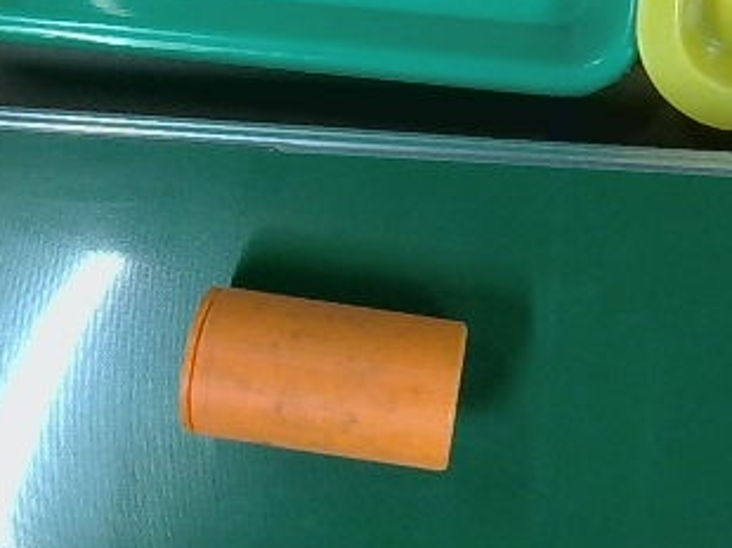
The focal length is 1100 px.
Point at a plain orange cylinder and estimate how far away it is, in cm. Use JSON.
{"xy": [303, 374], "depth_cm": 31.8}
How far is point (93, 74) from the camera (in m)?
0.403
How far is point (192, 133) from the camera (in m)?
0.337
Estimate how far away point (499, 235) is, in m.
0.339
